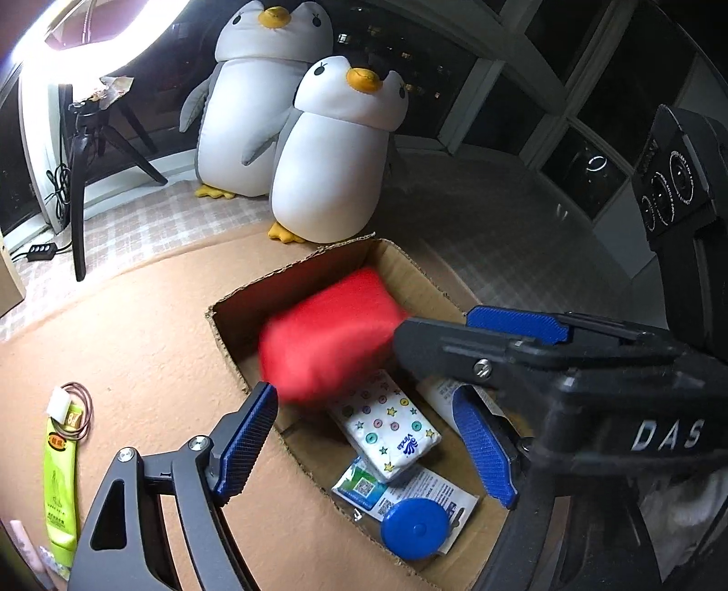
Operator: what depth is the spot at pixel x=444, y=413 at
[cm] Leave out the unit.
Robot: 21.5
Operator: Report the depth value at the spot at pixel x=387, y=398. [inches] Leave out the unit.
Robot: 7.7
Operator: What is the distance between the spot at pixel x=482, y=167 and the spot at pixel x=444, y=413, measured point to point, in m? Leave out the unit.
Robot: 0.771
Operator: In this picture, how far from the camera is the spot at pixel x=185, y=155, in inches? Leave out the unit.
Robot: 12.6
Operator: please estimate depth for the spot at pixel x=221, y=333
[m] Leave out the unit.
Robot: 0.182
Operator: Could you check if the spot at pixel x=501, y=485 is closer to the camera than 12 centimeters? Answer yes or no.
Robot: yes
